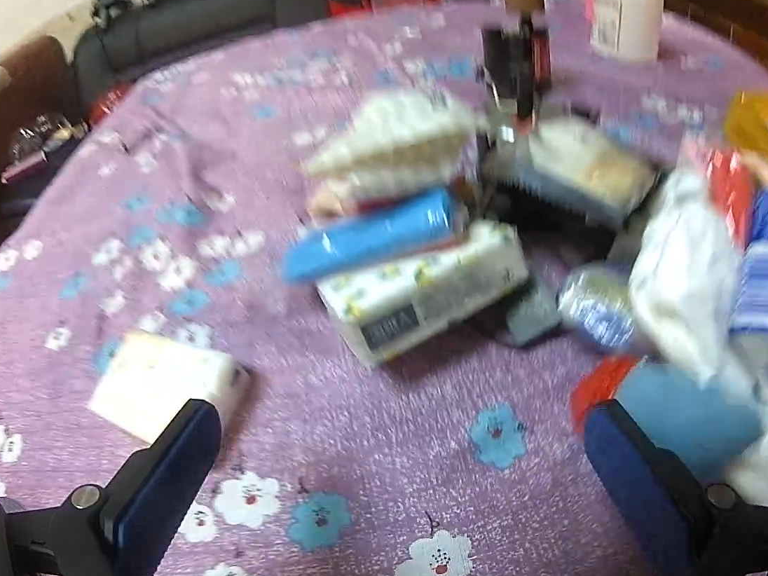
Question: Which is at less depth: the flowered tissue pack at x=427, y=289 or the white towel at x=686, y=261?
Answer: The white towel

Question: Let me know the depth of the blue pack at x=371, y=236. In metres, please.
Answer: 0.166 m

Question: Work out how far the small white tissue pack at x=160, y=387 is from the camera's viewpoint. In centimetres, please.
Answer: 15.6 cm

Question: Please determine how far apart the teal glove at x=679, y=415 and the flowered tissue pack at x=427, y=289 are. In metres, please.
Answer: 0.096 m

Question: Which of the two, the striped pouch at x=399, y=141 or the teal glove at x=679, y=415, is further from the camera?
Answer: The striped pouch

